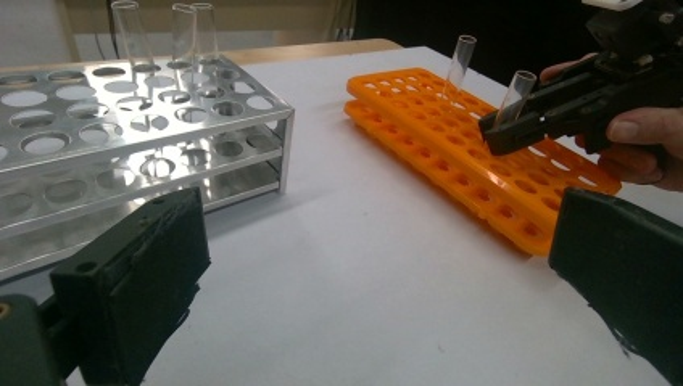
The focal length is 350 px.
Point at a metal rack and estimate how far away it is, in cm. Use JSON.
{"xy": [120, 134], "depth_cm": 18.0}
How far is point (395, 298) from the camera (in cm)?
22.4
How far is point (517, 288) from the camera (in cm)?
24.9
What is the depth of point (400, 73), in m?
0.399
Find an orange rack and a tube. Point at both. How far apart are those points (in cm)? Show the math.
Orange rack: pixel (508, 187), depth ~ 25.8 cm
Tube: pixel (522, 82), depth ~ 25.7 cm
Gap in the image plane ~ 7.8 cm
Depth gap = 25.8 - 25.7 = 0.1 cm
Distance = sqrt(gap in the image plane**2 + depth gap**2) = sqrt(7.8**2 + 0.1**2) = 7.8 cm
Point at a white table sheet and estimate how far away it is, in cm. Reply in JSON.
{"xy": [368, 290], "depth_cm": 22.5}
